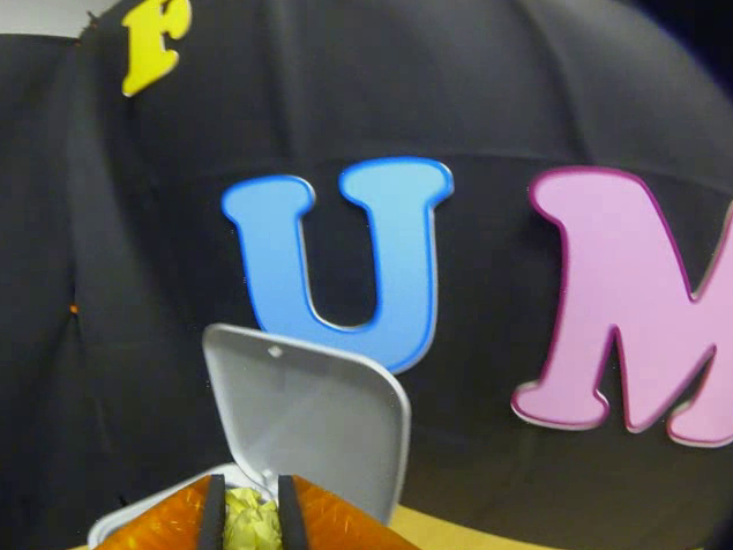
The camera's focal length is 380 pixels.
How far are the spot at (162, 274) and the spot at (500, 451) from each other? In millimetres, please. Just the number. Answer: 696
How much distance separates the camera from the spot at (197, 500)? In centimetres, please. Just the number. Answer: 9.1
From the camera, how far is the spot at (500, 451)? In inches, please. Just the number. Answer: 17.9
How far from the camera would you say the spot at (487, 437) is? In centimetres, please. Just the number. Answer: 46.2
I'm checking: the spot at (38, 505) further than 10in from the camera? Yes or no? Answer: Yes
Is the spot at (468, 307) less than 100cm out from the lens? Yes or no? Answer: Yes
